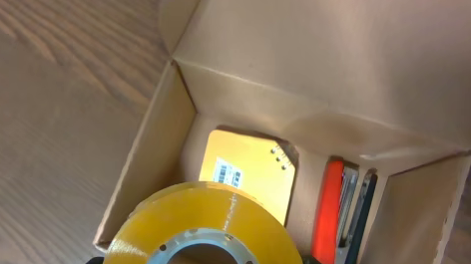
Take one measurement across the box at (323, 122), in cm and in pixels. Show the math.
True span: about 19.3 cm
Edge pixels: (161, 78), (469, 162)
Apparent span = sqrt((469 - 161)^2 + (162 - 78)^2) = 319 px
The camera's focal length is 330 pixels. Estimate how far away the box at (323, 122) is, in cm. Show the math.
Depth = focal length * true span / apparent span = 330 * 19.3 / 319 = 20.0 cm
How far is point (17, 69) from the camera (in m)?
0.355
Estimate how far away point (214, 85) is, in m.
0.235
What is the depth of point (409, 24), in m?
0.212
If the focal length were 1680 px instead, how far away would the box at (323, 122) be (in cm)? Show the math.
Depth = focal length * true span / apparent span = 1680 * 19.3 / 319 = 101.6 cm
